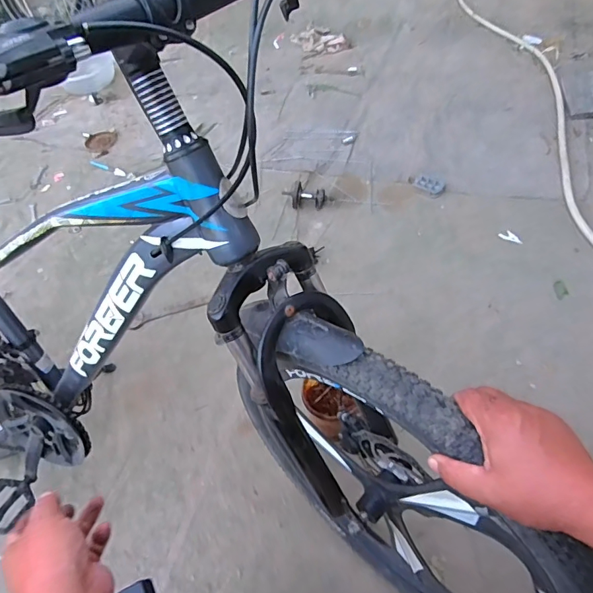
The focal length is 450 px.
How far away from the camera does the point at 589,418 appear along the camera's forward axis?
3.108 feet

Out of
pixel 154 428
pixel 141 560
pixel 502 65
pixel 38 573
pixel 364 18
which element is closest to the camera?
pixel 38 573

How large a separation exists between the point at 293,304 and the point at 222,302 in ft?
0.28

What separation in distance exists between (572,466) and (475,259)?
96.8 cm

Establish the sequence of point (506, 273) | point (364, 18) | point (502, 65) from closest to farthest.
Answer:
point (506, 273) → point (502, 65) → point (364, 18)

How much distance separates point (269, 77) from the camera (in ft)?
6.97

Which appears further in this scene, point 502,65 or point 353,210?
point 502,65

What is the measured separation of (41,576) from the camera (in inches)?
14.27

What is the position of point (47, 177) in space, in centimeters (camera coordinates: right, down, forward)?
(-95.3, -45.4, 168.5)

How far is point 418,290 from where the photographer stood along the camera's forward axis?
117.9cm

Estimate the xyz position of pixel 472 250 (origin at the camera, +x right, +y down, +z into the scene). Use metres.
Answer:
(0.492, -0.129, 1.270)

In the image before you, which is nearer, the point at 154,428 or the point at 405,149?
the point at 154,428

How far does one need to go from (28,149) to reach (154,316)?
3.780 ft

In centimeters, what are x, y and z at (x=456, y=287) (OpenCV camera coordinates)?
(41.6, -2.4, 118.4)

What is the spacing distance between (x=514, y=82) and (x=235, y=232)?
75.72 inches

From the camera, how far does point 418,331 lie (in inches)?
44.27

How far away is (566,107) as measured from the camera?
1687 mm

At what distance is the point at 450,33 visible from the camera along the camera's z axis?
2.09 meters

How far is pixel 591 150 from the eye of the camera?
148.4cm

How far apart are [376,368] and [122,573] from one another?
28.16 inches

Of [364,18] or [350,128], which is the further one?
[364,18]

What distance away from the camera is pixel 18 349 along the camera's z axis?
0.71m

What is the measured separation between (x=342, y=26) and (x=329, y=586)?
8.103 feet
